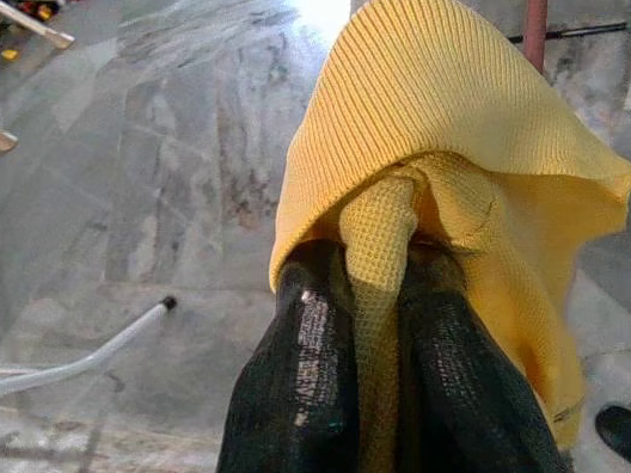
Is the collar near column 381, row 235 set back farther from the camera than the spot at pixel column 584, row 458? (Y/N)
N
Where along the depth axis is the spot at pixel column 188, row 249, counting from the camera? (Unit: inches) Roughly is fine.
approximately 45 inches
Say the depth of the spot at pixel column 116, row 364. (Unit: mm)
approximately 1024 millimeters
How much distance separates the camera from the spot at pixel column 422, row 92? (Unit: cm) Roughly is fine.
approximately 8 centimeters
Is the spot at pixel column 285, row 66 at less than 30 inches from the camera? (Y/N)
N
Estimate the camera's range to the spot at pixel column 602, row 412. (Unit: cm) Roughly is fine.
approximately 74 centimeters
